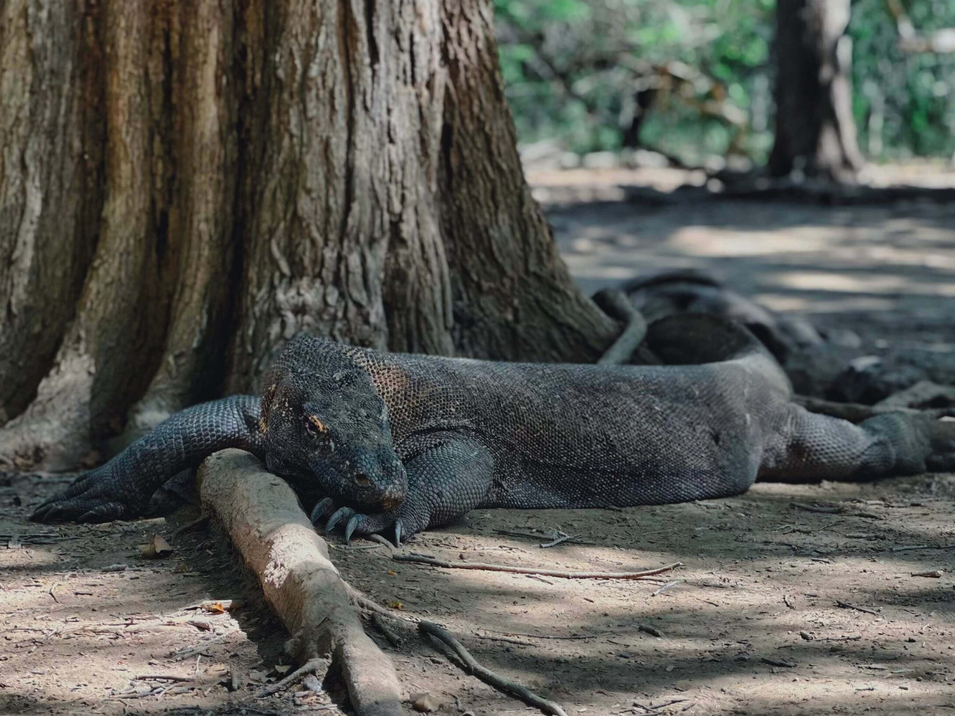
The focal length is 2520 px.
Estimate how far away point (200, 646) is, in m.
5.609
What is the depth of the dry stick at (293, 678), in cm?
526.6
